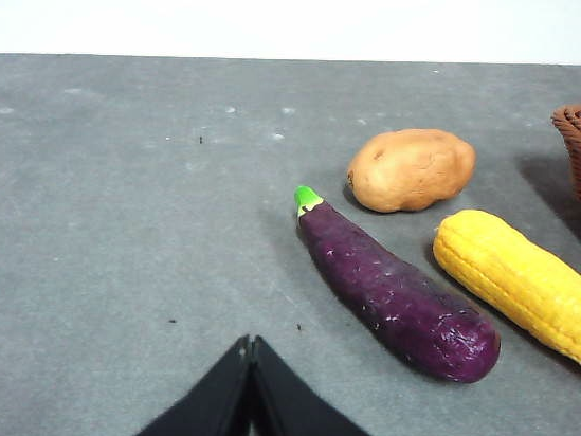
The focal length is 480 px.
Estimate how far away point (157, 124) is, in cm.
49.2
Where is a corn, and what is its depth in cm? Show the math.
Location: (512, 277)
Opposite edges: (498, 310), (542, 248)
Apparent size = √((542 - 498)² + (310 - 248)²) = 76 px
True size ≈ 4.3 cm
Depth = focal length · true size / apparent size = 480 · 4.3 / 76 = 27.2 cm
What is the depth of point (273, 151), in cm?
45.1
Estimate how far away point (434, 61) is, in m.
0.692
